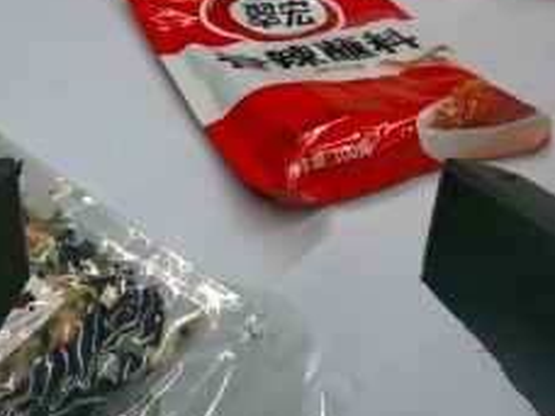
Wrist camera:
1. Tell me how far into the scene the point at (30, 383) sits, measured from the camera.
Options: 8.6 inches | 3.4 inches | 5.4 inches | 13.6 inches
5.4 inches
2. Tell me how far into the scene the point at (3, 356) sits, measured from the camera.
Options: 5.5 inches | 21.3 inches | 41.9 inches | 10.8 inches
5.5 inches
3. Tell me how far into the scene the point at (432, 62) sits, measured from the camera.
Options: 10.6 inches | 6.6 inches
10.6 inches
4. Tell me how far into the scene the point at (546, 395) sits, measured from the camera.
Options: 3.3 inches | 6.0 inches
3.3 inches
